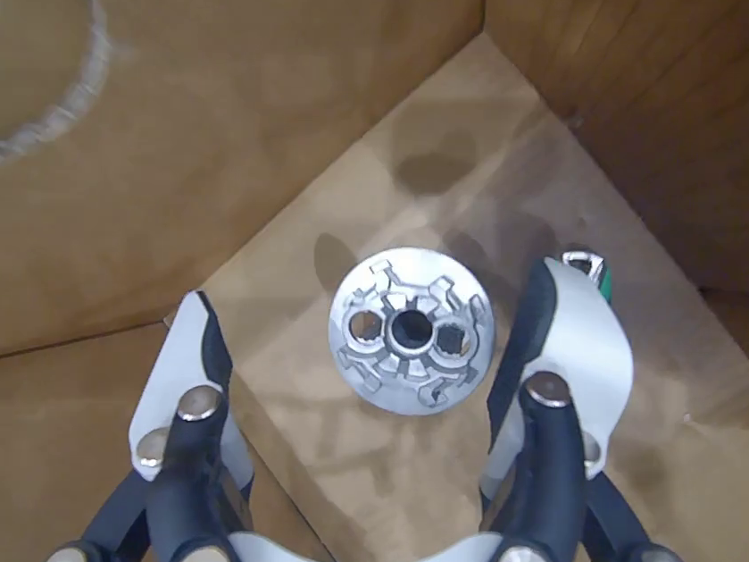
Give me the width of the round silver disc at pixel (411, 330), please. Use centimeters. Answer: 5.9 cm.
